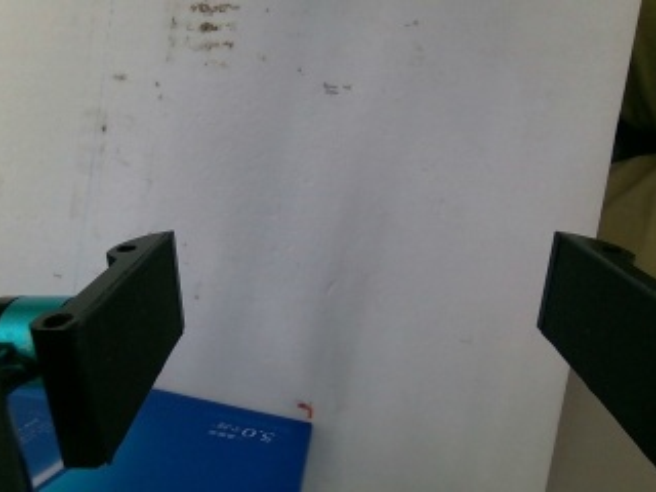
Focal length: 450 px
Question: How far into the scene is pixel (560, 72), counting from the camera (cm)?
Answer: 25.0 cm

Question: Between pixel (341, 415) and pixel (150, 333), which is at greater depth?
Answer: pixel (341, 415)

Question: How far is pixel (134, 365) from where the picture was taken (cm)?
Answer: 8.3 cm

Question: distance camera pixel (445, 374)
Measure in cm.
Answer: 26.2 cm

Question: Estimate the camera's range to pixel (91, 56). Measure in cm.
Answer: 26.2 cm

